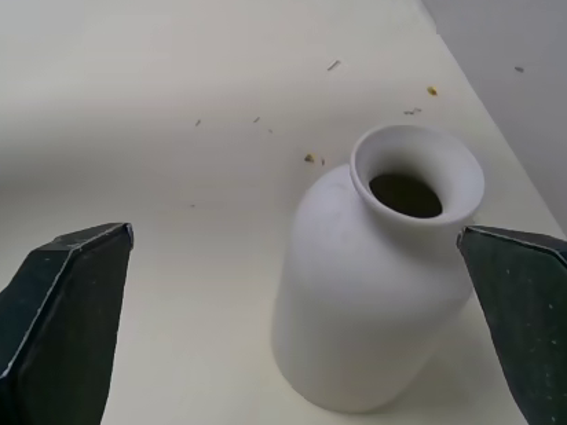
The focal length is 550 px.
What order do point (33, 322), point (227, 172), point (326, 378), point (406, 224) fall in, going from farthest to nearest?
point (227, 172) > point (326, 378) > point (406, 224) > point (33, 322)

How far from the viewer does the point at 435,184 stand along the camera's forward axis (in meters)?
0.209

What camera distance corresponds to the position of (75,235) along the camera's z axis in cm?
8.8

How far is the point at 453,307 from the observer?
219 millimetres

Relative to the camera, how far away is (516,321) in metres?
0.087

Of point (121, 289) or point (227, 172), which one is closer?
point (121, 289)

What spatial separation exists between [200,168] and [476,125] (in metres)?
0.217

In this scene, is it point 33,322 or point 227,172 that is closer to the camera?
point 33,322

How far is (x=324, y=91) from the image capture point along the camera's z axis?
0.427 m

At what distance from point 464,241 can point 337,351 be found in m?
0.143

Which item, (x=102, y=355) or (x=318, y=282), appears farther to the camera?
(x=318, y=282)

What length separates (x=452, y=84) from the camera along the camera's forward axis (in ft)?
1.479

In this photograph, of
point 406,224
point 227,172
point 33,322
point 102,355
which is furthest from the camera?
point 227,172

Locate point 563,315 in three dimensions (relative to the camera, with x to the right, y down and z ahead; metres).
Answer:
(0.038, 0.014, 0.077)

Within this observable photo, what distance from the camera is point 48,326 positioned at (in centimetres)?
6.4

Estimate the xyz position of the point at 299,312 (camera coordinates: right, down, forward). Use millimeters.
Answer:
(7, 44, 243)

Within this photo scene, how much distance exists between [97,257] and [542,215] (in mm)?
360

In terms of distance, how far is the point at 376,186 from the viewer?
0.219 metres

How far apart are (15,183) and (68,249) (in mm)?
303

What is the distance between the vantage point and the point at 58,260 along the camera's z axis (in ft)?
0.238

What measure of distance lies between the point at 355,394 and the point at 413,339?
56 millimetres

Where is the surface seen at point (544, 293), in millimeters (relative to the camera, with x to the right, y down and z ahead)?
(38, 12, 81)
